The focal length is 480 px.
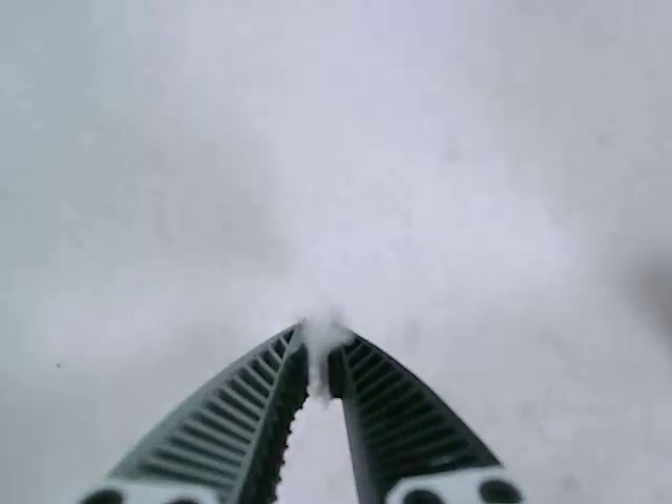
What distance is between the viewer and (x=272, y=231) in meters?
0.141

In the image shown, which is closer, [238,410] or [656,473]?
[238,410]

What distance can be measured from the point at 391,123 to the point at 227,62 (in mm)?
49

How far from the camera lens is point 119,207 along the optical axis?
13.9cm

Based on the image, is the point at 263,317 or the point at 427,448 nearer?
the point at 427,448

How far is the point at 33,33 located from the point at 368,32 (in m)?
0.092

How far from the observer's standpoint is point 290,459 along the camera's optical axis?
0.151 m

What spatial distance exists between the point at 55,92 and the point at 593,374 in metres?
0.181

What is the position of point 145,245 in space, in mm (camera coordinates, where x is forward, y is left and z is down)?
(141, 53, -1)

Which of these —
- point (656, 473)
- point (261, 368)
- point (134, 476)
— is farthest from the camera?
point (656, 473)

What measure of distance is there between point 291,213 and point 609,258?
0.319ft

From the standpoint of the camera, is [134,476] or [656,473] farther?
[656,473]

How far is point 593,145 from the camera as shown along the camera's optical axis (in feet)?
0.460

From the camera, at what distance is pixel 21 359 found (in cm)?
14.4

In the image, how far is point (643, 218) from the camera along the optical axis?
0.472 ft

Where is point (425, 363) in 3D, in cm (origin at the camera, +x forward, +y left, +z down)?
(14.8, -3.1, 3.6)

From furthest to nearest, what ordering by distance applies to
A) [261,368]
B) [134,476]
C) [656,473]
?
[656,473], [261,368], [134,476]

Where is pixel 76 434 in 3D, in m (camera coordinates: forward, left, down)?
(0.148, 0.077, 0.058)

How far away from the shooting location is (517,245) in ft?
0.473

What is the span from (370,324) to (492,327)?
3.8cm

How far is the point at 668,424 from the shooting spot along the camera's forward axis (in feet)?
0.509

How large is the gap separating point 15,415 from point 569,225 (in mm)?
178

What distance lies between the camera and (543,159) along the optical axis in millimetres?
141
